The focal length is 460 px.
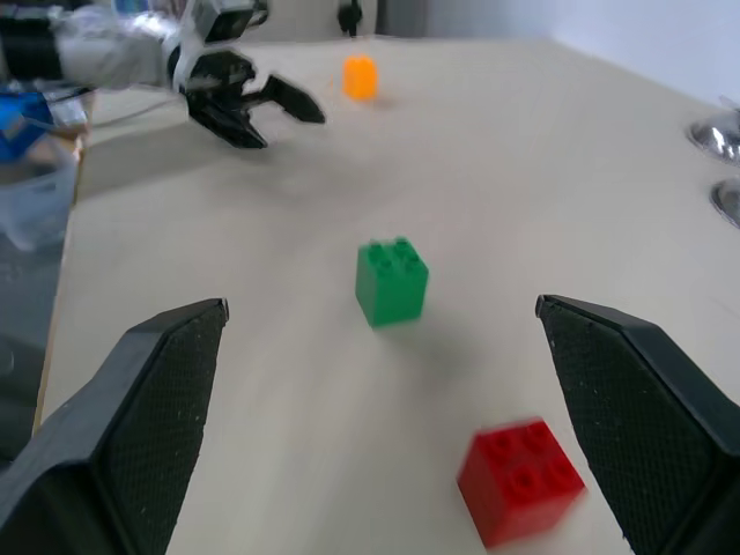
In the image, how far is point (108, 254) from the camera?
305 millimetres

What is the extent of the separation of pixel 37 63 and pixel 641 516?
47.9 cm

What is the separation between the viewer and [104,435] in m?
0.056

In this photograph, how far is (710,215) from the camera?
1.309 ft

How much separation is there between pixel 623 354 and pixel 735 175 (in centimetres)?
53.9

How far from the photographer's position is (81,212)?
0.339 m

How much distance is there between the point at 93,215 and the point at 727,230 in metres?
0.509

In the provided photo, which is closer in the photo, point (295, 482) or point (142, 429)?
point (142, 429)

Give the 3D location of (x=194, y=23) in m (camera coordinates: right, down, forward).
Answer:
(-0.136, -0.204, 0.370)

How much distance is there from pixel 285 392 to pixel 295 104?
30.7 cm

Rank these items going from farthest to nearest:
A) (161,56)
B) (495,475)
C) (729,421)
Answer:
(161,56)
(495,475)
(729,421)

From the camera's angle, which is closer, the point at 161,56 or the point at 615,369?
the point at 615,369

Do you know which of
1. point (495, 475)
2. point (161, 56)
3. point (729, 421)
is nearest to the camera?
point (729, 421)

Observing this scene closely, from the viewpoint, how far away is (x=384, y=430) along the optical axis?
0.215m

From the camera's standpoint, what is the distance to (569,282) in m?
0.309

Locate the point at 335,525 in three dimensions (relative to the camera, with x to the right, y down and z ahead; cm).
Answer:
(-1.1, 10.1, 18.1)

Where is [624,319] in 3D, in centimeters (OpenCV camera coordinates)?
(4.6, 0.8, 7.9)

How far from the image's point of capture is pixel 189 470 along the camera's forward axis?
78mm

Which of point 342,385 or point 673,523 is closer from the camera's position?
point 673,523

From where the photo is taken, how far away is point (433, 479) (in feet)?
0.654

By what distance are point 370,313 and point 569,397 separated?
0.587 feet

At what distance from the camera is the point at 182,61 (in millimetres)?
383

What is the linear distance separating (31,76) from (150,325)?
41.8cm
